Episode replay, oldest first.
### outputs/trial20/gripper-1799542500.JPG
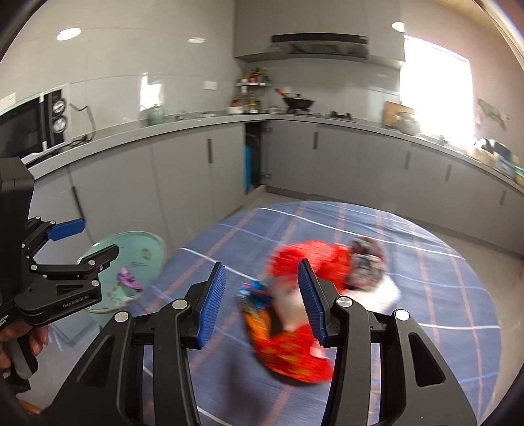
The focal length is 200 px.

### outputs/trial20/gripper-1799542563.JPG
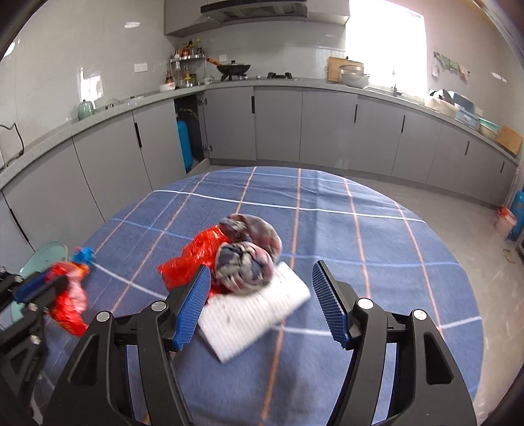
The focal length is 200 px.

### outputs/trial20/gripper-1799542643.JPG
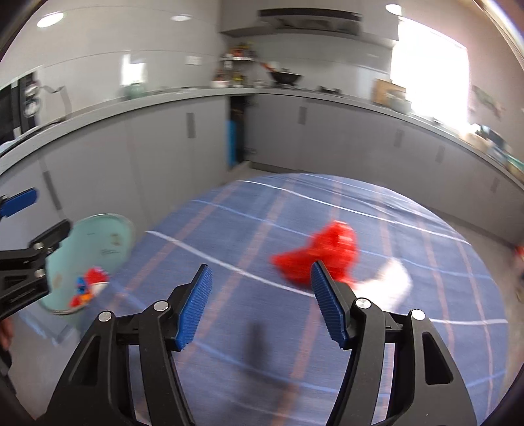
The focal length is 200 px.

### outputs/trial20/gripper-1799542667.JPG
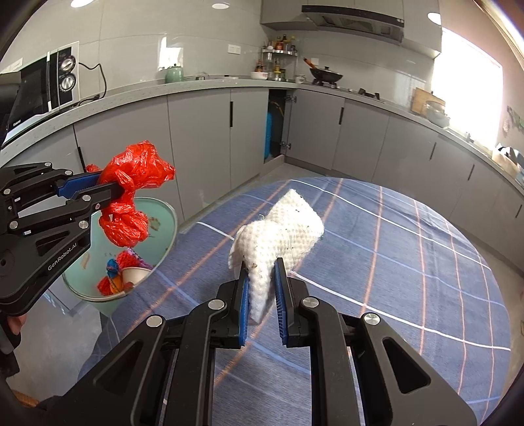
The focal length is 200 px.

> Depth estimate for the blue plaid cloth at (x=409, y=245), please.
10.1 in.
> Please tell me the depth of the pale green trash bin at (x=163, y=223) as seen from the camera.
13.6 in.
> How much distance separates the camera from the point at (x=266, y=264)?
4.4 in.
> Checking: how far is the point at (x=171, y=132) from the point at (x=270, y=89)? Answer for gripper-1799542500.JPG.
67.3 in.
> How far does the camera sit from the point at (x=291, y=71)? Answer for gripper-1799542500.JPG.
72.7 in.
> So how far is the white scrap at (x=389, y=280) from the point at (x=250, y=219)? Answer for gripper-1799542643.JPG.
7.8 in.
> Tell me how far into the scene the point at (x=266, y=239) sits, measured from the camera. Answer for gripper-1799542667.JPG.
4.8 in.
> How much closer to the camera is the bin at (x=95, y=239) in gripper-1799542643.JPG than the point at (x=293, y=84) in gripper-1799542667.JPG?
42.5 in.
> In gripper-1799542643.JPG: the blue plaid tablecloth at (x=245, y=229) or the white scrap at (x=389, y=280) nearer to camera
The white scrap.
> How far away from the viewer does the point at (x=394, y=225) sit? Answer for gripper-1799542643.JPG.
11.3 in.
